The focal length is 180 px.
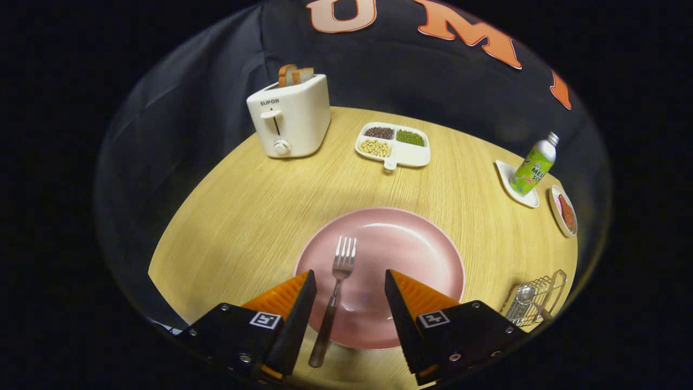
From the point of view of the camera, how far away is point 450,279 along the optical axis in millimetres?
175

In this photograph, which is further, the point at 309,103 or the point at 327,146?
the point at 327,146

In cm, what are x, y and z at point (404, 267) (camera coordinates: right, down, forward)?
(6.5, 9.2, 20.0)

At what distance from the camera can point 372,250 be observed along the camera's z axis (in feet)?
0.704

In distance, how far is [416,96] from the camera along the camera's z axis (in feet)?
1.575

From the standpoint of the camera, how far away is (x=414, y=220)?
0.224 m

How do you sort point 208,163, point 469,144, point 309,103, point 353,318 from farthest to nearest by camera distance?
point 208,163 > point 469,144 > point 309,103 > point 353,318

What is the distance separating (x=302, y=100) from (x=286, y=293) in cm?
29.6

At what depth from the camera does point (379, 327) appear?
0.494 feet

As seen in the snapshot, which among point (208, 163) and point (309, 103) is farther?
point (208, 163)

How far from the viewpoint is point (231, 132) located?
65.5 cm

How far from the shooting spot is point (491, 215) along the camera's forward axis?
0.248 metres

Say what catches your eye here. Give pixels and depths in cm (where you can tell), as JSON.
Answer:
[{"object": "green bottle", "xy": [533, 166]}, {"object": "white divided dish", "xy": [398, 149], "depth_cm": 34.0}, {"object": "fork", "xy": [335, 295], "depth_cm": 17.2}, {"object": "wire cutlery holder", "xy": [547, 290]}, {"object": "small dish", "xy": [560, 213]}, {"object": "pink plate", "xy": [412, 254], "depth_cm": 20.8}]

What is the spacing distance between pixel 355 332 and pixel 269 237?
188mm

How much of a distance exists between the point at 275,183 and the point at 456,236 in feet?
1.055

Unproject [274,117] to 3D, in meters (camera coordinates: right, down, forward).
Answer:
(-0.129, -0.162, 0.246)

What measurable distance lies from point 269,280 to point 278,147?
259 millimetres

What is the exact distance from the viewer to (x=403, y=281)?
0.118 meters
